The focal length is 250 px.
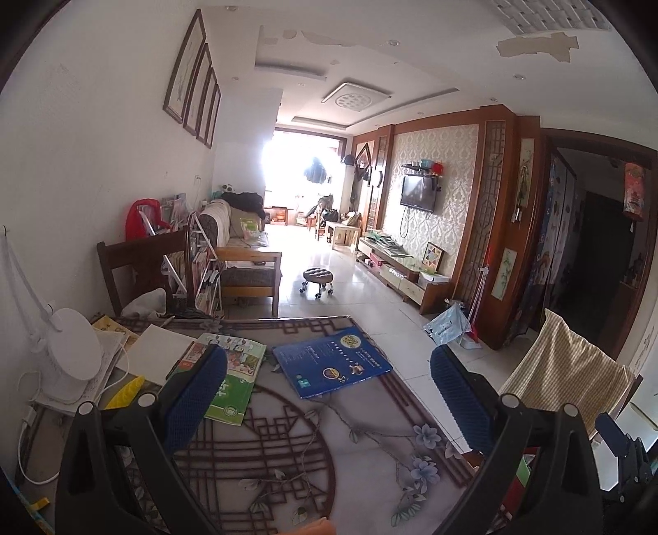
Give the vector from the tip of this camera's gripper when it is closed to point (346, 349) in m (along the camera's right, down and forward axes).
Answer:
(0.044, 0.154, 0.519)

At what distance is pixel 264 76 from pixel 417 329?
3.246 metres

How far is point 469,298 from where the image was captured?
2.342m

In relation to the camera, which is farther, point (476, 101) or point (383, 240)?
point (383, 240)

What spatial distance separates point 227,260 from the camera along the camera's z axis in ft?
6.457

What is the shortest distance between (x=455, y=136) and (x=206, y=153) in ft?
9.696

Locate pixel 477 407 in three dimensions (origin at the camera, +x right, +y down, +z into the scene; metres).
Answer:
(0.050, 0.044, 0.067)

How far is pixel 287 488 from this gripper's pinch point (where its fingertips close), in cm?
33.2

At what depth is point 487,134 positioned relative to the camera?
6.329 feet

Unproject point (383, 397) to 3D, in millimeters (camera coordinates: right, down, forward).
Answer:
(120, 265, 505)

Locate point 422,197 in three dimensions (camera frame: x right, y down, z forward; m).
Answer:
(1.218, -1.052, 3.054)

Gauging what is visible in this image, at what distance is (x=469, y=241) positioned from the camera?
2.342 metres

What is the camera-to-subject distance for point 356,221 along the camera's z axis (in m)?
4.885

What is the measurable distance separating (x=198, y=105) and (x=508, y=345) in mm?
3734

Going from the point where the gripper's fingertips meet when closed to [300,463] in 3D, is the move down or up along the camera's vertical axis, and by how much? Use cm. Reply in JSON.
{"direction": "down", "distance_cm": 27.1}

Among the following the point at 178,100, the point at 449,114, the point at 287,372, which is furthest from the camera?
the point at 449,114

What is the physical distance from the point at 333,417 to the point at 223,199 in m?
3.290

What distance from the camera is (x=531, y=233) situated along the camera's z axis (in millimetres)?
1676

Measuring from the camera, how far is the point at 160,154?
1.065 metres

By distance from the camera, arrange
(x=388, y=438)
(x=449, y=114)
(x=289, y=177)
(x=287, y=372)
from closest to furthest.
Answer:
(x=388, y=438)
(x=287, y=372)
(x=449, y=114)
(x=289, y=177)

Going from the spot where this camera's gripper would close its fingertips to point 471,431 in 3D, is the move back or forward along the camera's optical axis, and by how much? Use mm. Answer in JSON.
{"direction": "back", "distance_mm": 63}

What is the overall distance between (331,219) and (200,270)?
388.5 cm

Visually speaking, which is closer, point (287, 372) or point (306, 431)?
point (306, 431)

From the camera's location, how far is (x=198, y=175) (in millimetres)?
2204

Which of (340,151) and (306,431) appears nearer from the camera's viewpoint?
(306,431)

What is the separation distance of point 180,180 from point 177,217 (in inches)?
18.50

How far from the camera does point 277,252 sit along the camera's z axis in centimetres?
211.6
